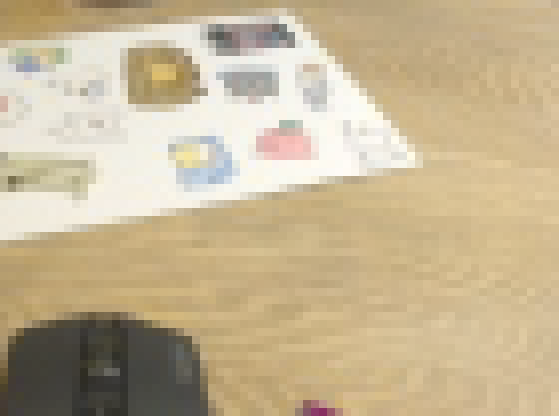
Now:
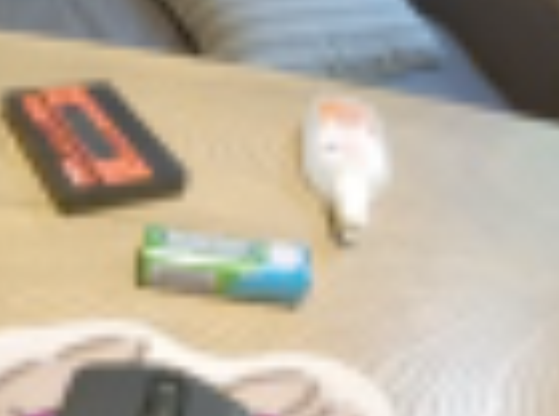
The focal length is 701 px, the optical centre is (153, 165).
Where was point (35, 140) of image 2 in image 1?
out of view
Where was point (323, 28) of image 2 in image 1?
out of view
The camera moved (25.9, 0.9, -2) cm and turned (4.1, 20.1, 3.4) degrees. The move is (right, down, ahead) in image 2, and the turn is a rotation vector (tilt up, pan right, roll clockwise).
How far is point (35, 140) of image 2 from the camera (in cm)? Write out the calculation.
Same point in image 1: out of view, so can't triangulate
Depth by eye ≈ 42.8 cm
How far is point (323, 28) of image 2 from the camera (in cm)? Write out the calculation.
Same point in image 1: out of view, so can't triangulate
Depth by eye ≈ 116.7 cm
